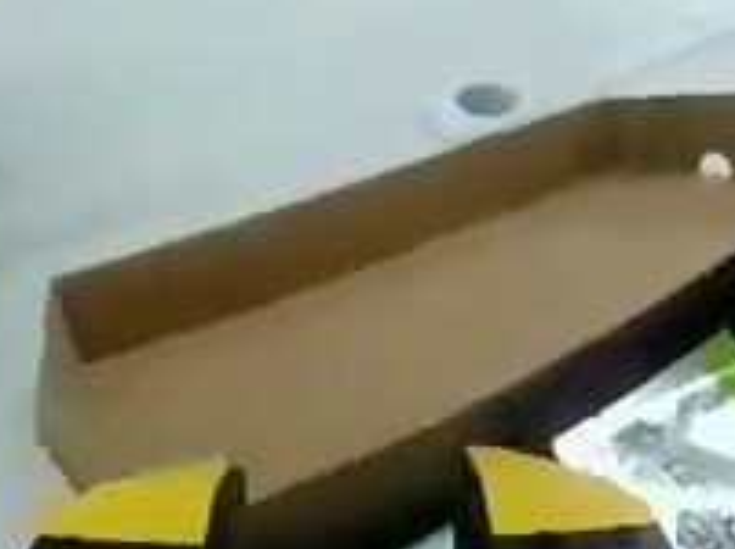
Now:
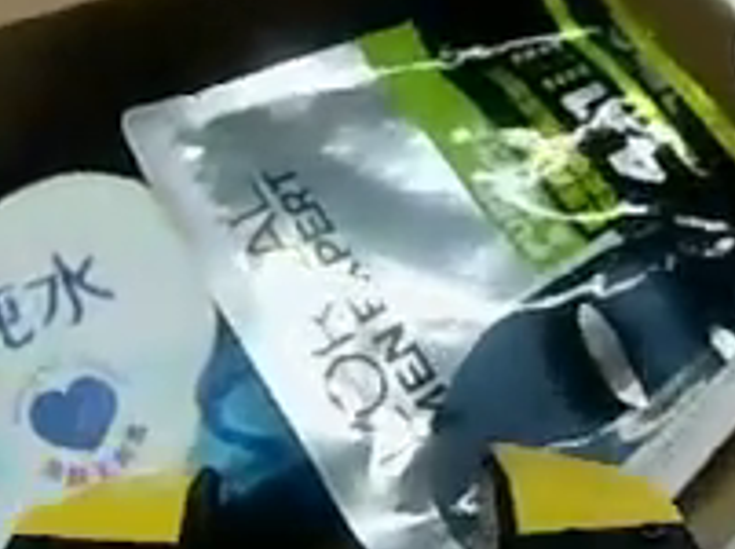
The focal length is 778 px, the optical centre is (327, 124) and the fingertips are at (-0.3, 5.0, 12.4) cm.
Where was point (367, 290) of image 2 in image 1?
out of view
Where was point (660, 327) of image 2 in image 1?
out of view
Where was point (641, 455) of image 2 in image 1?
out of view
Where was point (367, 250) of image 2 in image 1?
out of view
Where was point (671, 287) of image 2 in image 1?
out of view
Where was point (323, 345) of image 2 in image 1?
out of view
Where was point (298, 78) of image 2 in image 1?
[664, 391]
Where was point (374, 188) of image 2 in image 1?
[728, 458]
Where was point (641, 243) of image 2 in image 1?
out of view
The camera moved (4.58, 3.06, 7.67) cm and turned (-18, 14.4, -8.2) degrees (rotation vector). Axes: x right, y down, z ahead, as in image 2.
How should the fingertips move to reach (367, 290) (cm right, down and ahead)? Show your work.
In image 1: out of view, so can't triangulate
Depth by eye ≈ 15.2 cm
Right of the camera = (x - centre x) * depth / focal length = (367 - 327) * 15.2 / 778 = 0.8 cm
Down from the camera = (y - centre y) * depth / focal length = (290 - 124) * 15.2 / 778 = 3.2 cm
Offset = (right, down, depth) - fingertips = (0.8, 3.2, 15.2) - (-0.3, 5.0, 12.4) = (1.1, -1.8, 2.8) cm
Would the fingertips close on that exact spot? no
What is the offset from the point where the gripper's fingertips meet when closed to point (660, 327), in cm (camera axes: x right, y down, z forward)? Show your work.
In image 1: out of view, so can't triangulate
Depth by eye ≈ 16.0 cm
Right of the camera ≈ 7.5 cm
Down from the camera ≈ 4.6 cm
Offset = (right, down, depth) - fingertips = (7.5, 4.6, 16.0) - (-0.3, 5.0, 12.4) = (7.8, -0.4, 3.6) cm
Would the fingertips close on that exact spot? no
